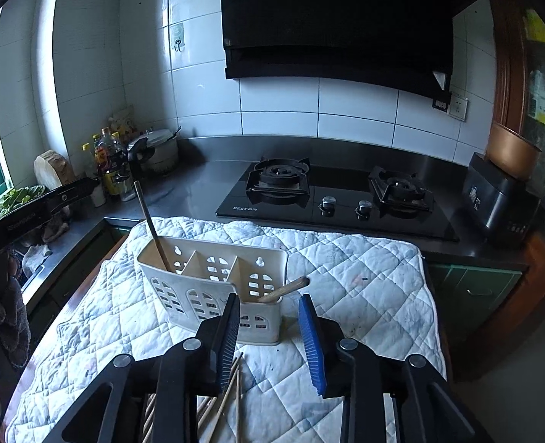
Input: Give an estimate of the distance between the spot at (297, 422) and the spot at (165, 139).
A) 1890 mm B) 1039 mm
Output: B
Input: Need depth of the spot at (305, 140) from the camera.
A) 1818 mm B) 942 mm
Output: B
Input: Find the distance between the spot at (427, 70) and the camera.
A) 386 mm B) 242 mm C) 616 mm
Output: C
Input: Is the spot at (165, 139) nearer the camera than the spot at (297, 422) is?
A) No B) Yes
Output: A
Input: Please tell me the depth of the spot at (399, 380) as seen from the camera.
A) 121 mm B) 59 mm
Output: B
